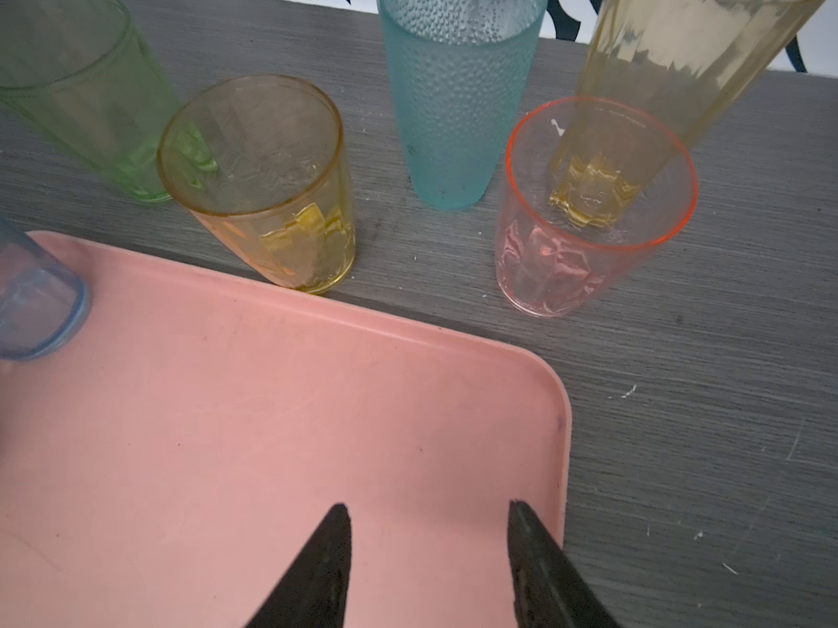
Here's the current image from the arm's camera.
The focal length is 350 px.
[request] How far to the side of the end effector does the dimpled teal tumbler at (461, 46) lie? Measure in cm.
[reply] Roughly 1.5 cm to the right.
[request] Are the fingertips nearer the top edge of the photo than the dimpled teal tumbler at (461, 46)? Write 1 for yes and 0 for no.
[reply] 0.
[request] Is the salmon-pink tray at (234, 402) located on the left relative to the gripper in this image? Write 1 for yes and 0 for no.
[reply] 1
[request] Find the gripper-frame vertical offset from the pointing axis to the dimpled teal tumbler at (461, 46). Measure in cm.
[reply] Go 11.7 cm up.
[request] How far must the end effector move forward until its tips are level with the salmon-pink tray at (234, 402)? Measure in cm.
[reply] 10.1 cm in the pointing direction.
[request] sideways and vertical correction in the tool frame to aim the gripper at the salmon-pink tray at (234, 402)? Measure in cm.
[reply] Move the gripper 11.3 cm to the left and 4.5 cm down.
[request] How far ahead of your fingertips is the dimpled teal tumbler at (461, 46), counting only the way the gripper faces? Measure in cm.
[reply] Around 12.3 cm to go.
